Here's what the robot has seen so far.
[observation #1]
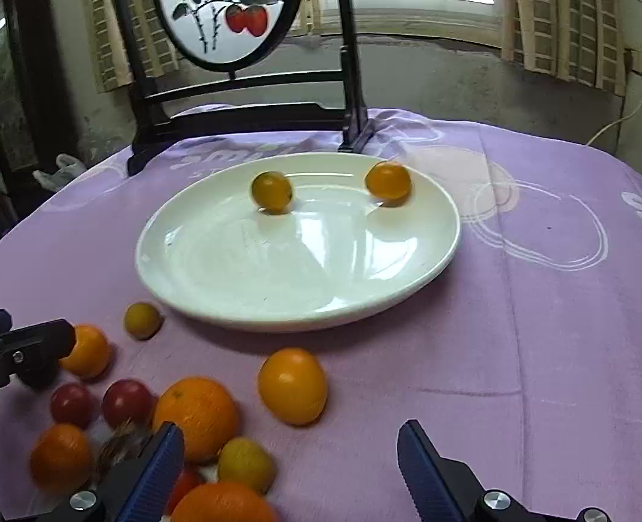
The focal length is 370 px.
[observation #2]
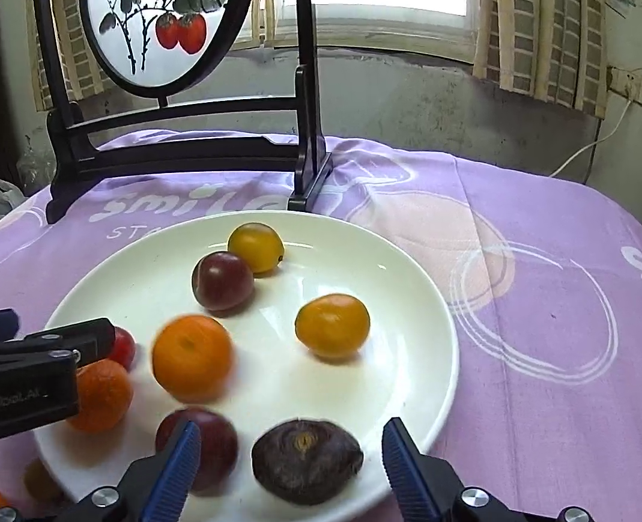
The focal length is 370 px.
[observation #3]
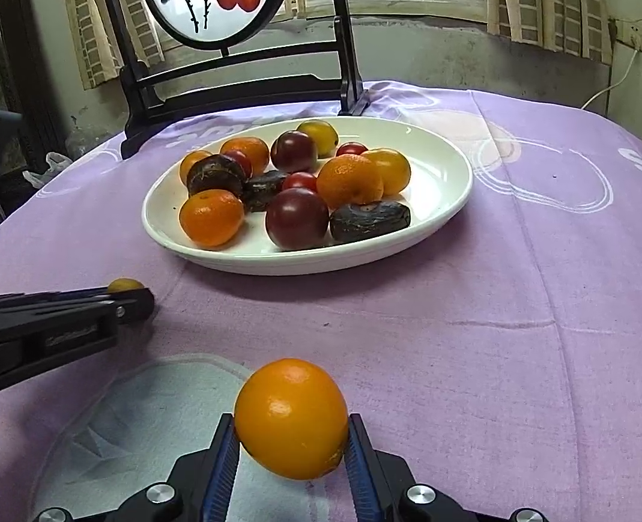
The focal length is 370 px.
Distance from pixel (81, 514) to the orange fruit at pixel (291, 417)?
12.4 centimetres.
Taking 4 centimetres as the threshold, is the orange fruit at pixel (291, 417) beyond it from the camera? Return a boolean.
True
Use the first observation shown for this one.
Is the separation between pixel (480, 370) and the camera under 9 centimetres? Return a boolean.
False
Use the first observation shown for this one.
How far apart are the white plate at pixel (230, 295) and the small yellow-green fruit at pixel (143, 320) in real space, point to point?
6.4 centimetres.
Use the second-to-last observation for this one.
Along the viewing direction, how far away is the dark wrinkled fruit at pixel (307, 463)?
13.1 centimetres.
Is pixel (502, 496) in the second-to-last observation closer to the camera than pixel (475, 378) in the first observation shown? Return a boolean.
True
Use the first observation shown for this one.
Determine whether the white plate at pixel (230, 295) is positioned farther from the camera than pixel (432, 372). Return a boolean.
True
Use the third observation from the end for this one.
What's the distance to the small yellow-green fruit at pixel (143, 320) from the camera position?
22.8 centimetres.
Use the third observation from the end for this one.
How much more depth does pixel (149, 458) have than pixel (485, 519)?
2.1 centimetres.
